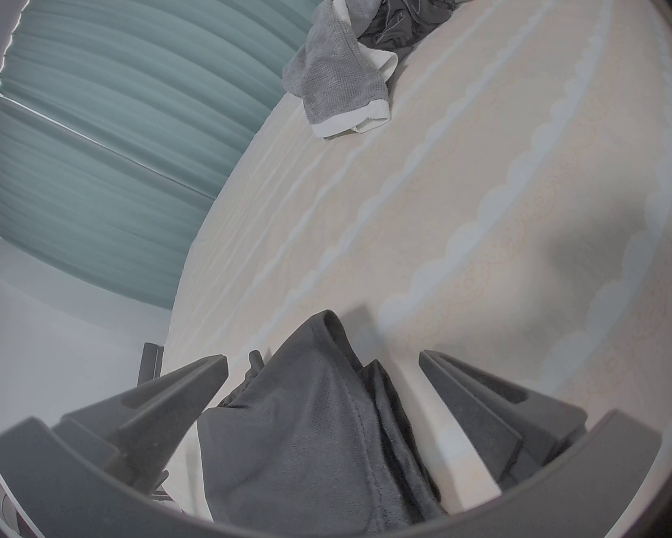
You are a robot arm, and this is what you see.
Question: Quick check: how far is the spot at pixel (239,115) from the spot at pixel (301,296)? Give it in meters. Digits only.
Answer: 1.5

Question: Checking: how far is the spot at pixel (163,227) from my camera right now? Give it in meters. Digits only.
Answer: 1.4

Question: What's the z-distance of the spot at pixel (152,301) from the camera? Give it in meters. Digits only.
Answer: 1.9

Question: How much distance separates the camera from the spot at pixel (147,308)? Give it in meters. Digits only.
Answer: 1.9

